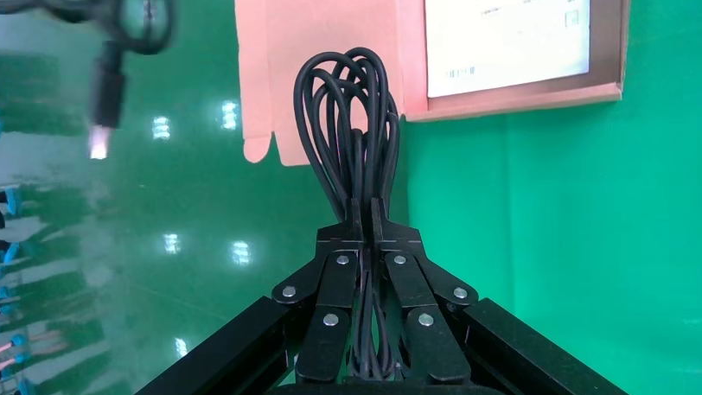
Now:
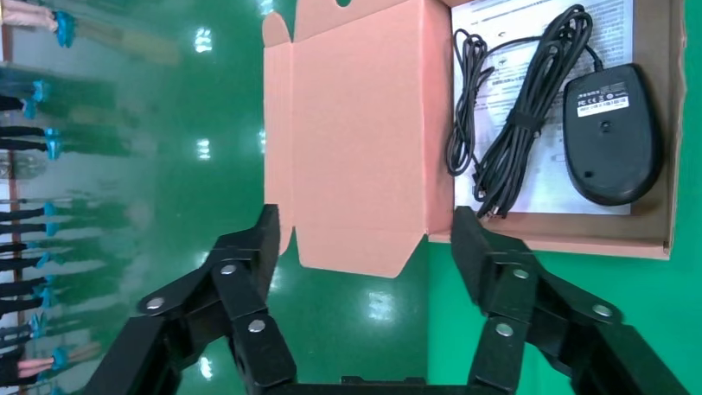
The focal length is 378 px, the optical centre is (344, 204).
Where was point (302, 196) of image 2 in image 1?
[280, 100]
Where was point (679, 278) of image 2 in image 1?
[630, 122]
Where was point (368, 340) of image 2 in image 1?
hidden
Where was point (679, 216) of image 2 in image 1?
[631, 65]
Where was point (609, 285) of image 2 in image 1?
[571, 141]
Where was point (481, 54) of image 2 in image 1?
out of view
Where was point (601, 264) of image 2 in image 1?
[564, 122]
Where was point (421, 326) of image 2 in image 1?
[402, 216]
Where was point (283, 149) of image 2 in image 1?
[258, 56]
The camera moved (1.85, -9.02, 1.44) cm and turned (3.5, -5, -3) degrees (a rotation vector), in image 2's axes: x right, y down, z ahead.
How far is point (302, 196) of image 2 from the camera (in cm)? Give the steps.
In image 1: (280, 100)
Lens distortion: small
Without the rotation = (280, 100) rotated by (-3.5, 5, 3) degrees = (319, 123)
Shift in y = 123 − 196 = -73 px
Pixels from centre = 123 − 204 = -81 px
Depth = (focal length × move down − pixels from centre × move ahead) / shift = (378 × (-9.02) − (-81) × 1.44) / (-73) = (-3409.56 − (-116.64)) / (-73) = -3292.92 / (-73) = 45.1 cm
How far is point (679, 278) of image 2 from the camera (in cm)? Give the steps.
In image 1: (630, 122)
Lens distortion: small
Without the rotation = (630, 122) rotated by (-3.5, 5, 3) degrees = (686, 158)
Shift in y = 158 − 278 = -120 px
Pixels from centre = 158 − 204 = -46 px
Depth = (focal length × move down − pixels from centre × move ahead) / shift = (378 × (-9.02) − (-46) × 1.44) / (-120) = (-3409.56 − (-66.24)) / (-120) = -3343.32 / (-120) = 27.9 cm
